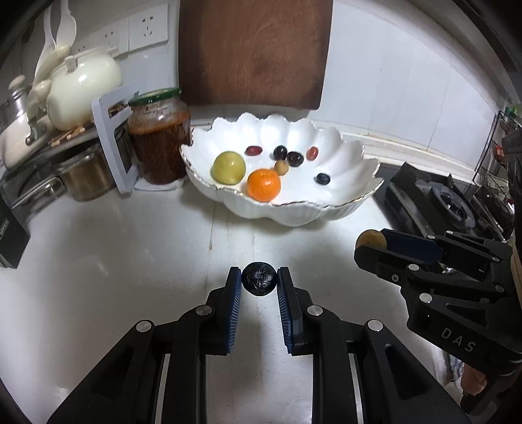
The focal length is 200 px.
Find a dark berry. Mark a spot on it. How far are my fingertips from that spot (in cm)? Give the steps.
Where the fingertips would meet: pixel (258, 273), depth ≈ 13.1 cm
Dark berry: pixel (259, 278), depth ≈ 11.7 cm
Forward = object depth - fingertip depth = 11.7 - 13.1 = -1.4 cm
Right of the fingertips ≈ 0.1 cm
Down from the fingertips ≈ -0.1 cm
Straight-line distance = √(forward² + right² + down²) = √((-1.4)² + 0.1² + (-0.1)²) = 1.4 cm
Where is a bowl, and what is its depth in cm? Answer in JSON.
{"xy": [293, 215], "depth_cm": 18.5}
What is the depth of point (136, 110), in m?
0.21
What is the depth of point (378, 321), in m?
0.07
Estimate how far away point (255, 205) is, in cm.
18.2
